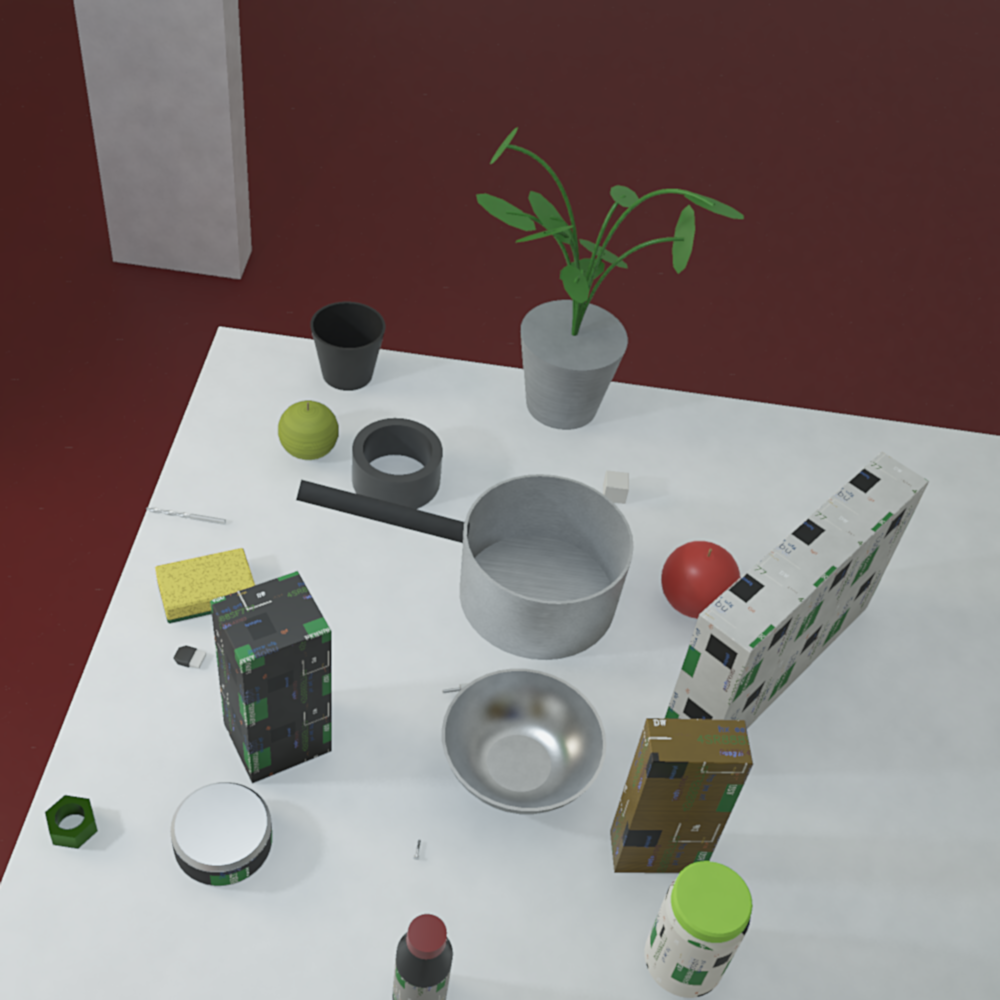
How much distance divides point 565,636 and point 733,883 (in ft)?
1.064

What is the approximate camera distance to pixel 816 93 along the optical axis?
140.18 inches

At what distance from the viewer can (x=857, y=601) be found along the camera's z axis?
131.9 cm

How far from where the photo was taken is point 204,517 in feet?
4.509

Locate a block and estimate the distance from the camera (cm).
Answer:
(616, 486), 143.6 cm

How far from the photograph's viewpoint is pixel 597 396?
1492mm

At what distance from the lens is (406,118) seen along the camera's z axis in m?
3.275

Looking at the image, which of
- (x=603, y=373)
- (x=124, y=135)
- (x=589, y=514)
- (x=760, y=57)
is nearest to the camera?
(x=589, y=514)

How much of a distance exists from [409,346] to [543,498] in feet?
4.524

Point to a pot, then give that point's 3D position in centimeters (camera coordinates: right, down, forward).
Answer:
[525,556], at (2.7, 6.0, 138.3)

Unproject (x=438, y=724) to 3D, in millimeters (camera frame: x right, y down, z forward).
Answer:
(-59, 214, 1235)

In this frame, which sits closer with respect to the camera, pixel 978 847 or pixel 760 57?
pixel 978 847

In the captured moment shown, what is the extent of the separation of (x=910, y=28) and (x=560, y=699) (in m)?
3.312

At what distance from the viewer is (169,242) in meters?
2.722

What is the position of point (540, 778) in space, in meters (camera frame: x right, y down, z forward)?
(0.038, 0.259, 1.202)

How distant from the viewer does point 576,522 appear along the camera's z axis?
1.375m

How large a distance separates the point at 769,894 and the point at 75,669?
1308 millimetres

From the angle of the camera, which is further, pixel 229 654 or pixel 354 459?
pixel 354 459

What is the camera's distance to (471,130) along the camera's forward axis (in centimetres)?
326.6
